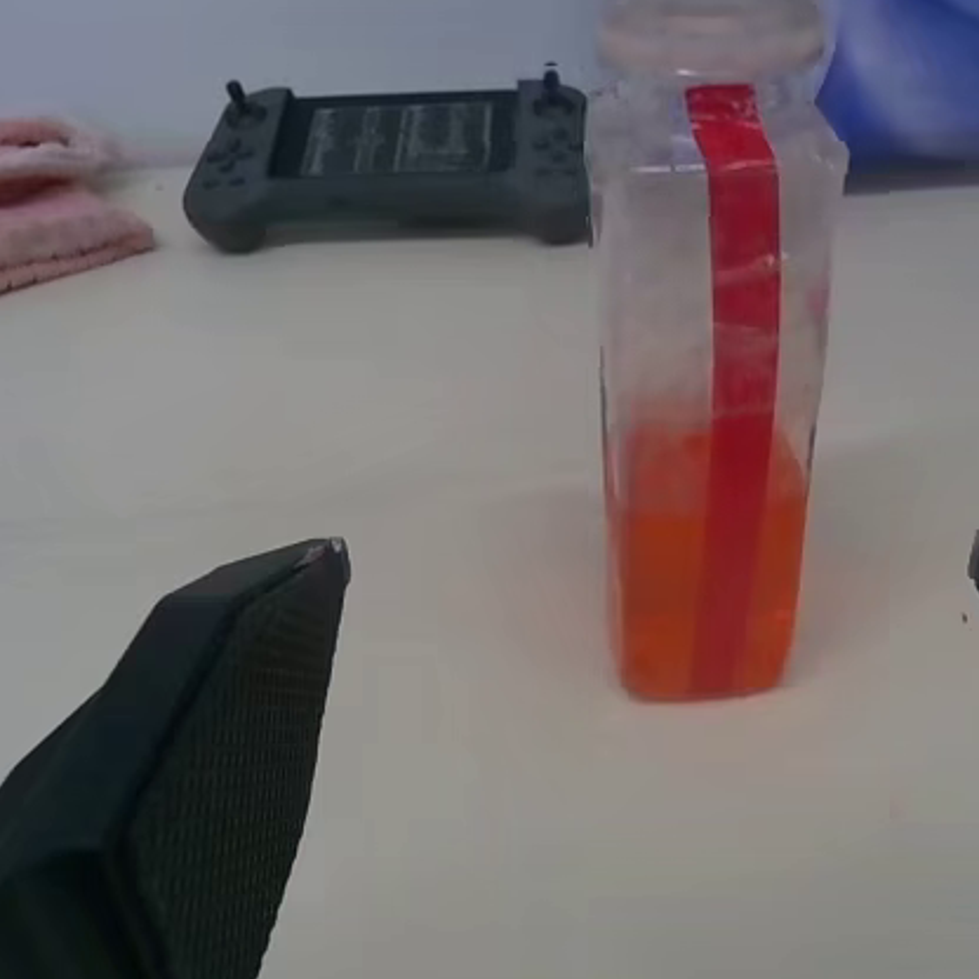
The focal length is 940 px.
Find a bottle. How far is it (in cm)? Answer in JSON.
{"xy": [716, 161], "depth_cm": 15.0}
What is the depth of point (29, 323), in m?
0.41
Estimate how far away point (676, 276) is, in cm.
16.1
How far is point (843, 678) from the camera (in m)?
0.23
